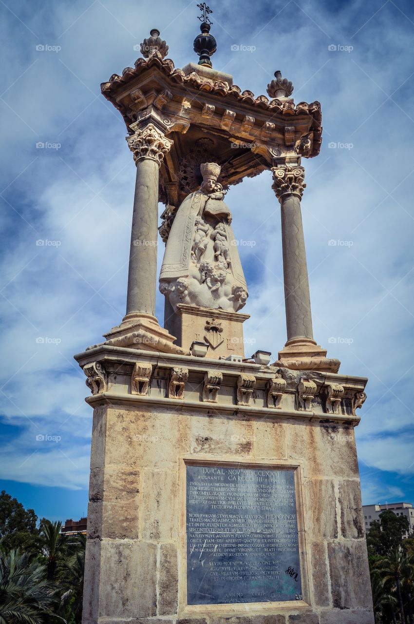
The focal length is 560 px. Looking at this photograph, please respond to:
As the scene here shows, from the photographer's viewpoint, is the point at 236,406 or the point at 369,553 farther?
the point at 369,553

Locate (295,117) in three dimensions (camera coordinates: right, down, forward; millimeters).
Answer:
(1834, -4027, 11617)

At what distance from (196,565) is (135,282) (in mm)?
4411

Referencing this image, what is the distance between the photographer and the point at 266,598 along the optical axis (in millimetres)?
7645

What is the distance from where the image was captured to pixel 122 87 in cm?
1078

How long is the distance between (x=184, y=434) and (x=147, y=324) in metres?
1.80

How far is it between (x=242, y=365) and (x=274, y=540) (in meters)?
2.55

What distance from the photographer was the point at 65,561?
36.9 metres

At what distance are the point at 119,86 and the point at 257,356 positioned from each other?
588cm

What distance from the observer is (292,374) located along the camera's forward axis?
29.5 feet

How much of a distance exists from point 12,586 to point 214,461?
23702 millimetres

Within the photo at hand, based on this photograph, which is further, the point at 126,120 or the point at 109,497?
the point at 126,120

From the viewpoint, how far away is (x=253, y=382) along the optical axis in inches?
336

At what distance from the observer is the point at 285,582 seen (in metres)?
7.81

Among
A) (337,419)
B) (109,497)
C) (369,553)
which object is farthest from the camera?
(369,553)

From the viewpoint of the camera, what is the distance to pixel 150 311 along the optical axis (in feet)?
29.9

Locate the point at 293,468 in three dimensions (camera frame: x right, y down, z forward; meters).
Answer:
(1.31, 2.37, 8.46)

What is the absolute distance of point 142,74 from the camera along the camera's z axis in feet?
34.6

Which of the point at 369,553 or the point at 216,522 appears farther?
the point at 369,553

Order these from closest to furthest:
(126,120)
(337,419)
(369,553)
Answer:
1. (337,419)
2. (126,120)
3. (369,553)

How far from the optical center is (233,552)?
25.1 ft

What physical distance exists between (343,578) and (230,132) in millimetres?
8400

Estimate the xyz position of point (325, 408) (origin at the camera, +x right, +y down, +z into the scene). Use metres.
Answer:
(1.93, 1.56, 9.10)
